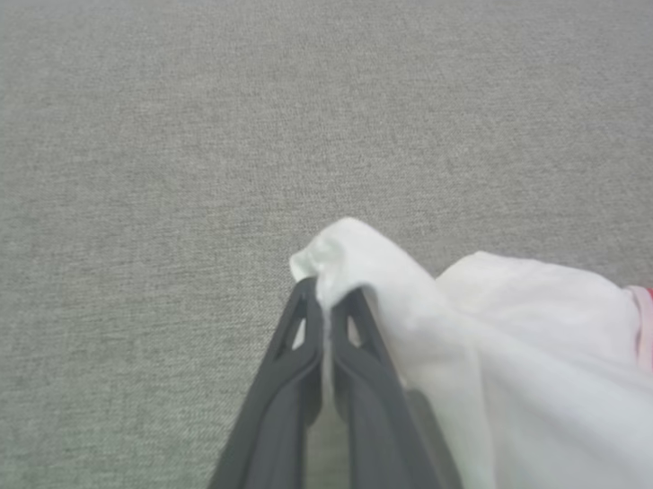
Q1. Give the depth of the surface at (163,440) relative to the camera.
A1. 0.131 metres

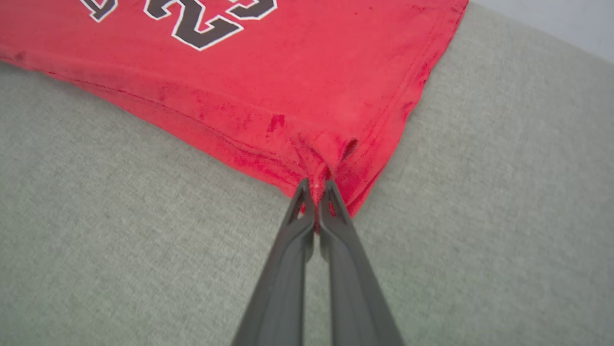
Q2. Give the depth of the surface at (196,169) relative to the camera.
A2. 0.157 metres

